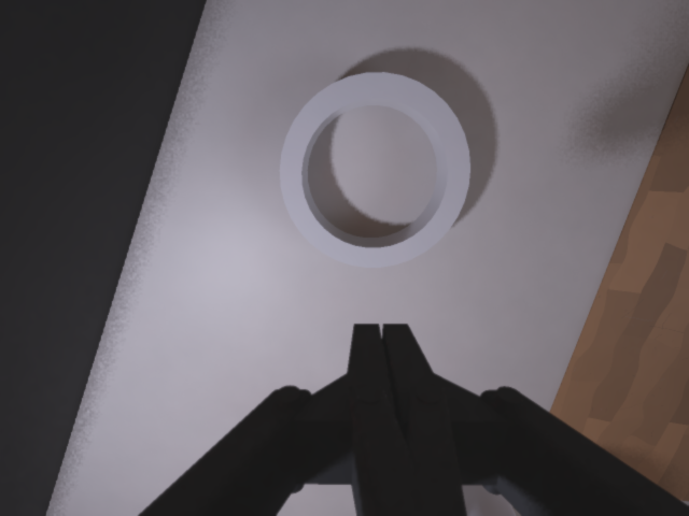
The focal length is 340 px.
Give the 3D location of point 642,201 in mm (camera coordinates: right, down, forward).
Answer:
(175, -33, 199)

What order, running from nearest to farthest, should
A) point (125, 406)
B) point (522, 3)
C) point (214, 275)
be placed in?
1. point (522, 3)
2. point (214, 275)
3. point (125, 406)

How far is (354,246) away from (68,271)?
146 millimetres

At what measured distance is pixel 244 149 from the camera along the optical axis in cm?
19.7

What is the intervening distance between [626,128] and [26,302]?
31.5cm

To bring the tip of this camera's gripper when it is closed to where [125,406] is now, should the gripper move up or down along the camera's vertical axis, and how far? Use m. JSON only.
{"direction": "down", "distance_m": 0.086}

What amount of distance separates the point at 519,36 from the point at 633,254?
0.146 metres

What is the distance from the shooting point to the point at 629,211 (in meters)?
0.202

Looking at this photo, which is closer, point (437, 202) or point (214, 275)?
point (437, 202)

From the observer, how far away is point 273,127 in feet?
0.634

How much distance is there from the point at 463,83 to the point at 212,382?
0.827 ft

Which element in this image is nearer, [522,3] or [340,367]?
[522,3]

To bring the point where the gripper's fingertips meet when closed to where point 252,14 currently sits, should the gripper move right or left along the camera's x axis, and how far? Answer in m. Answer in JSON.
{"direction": "left", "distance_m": 0.058}

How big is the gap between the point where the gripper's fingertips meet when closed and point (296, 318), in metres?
0.139

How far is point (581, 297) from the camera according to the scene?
0.218 metres

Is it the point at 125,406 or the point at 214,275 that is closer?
the point at 214,275

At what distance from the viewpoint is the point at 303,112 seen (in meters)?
0.168

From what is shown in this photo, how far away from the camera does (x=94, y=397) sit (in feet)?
0.826

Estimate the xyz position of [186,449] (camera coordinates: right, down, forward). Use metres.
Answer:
(-0.123, 0.150, 0.264)

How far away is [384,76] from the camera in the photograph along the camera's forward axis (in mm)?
163

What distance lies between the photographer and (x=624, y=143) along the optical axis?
0.191 metres

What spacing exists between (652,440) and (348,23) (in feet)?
1.142

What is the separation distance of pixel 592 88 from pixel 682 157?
0.067m

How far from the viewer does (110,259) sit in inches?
7.95

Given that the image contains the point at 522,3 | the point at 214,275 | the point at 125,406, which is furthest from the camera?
the point at 125,406

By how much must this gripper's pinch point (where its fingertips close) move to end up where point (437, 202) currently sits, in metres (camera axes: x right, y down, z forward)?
(0.041, -0.056, 0.089)

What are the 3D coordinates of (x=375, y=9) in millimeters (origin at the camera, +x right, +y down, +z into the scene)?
(16, -129, 175)
